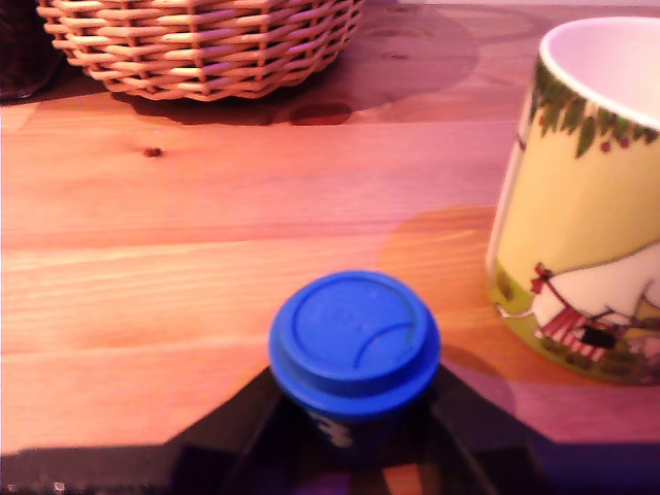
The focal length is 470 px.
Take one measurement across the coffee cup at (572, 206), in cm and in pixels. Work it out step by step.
Physical size ~ 9.8 cm
Opposite edges: (572, 22), (572, 370)
Size in pixels = 370 - 22 = 348 px
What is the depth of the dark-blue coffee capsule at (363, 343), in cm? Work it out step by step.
Physical size ~ 3.1 cm
Opposite edges: (301, 406), (414, 293)
Size in pixels = sqrt((414 - 301)**2 + (406 - 293)**2) = 160 px
Distance from the camera = focal length * physical size / size in pixels = 470 * 3.1 / 160 = 9.1 cm
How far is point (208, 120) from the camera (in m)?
0.252
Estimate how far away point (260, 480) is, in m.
0.088
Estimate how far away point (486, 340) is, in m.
0.145
